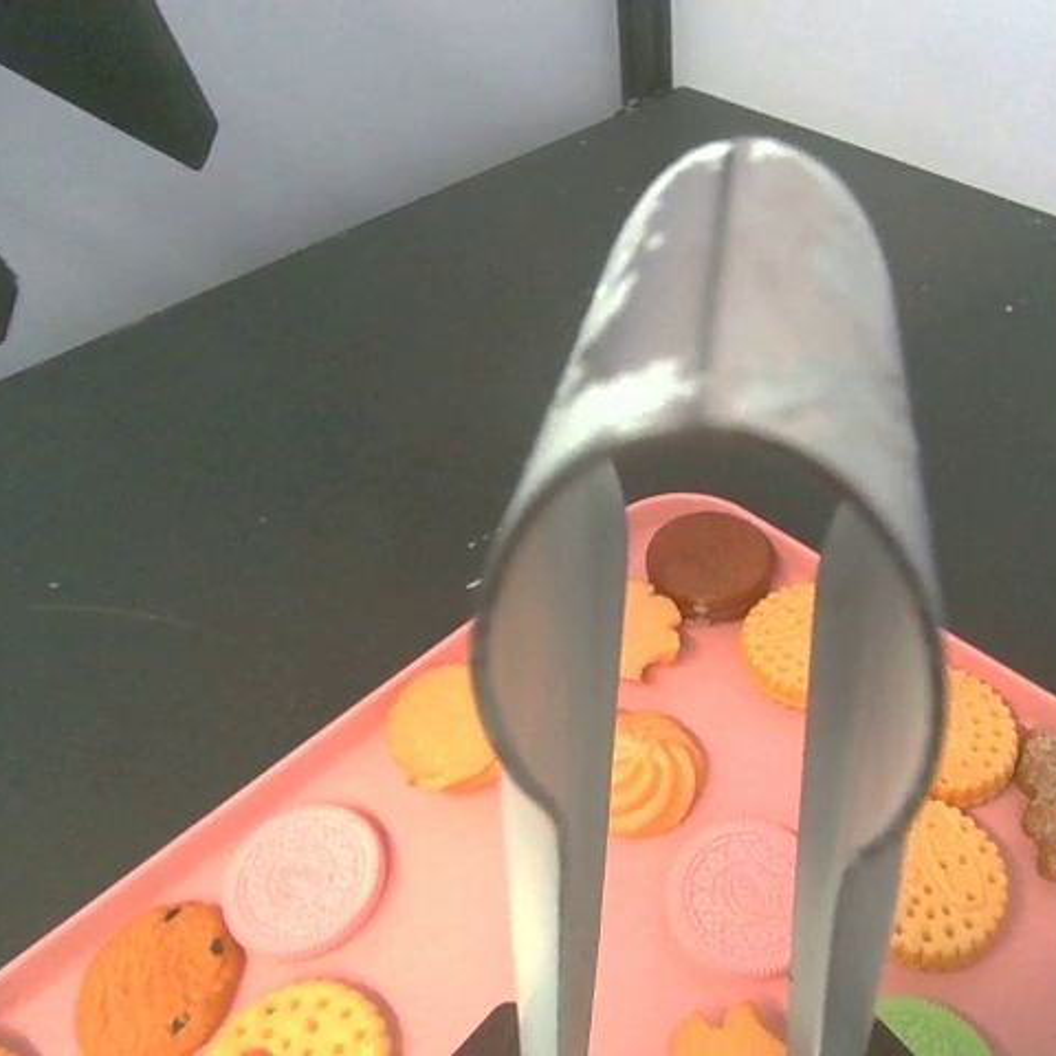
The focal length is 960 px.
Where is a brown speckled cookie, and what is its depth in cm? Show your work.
Pixel: (161, 977)
Edges: (82, 979), (240, 979)
Apparent span = 240 − 82 = 158 px
True span ≈ 4.2 cm
Distance from the camera = focal length × true span ÷ apparent span = 960 × 4.2 ÷ 158 = 25.5 cm
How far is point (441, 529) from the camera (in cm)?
37.5
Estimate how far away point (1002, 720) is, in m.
0.290
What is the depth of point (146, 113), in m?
0.209
